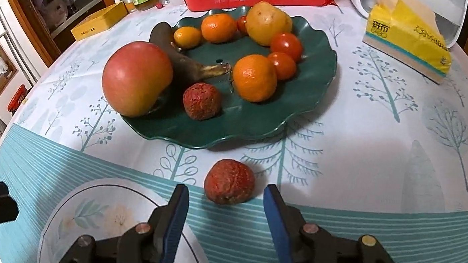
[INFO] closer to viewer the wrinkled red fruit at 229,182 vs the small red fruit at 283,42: wrinkled red fruit
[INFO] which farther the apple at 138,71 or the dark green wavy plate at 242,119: dark green wavy plate
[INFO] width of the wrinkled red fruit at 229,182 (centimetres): 3
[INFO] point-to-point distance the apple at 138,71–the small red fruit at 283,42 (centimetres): 14
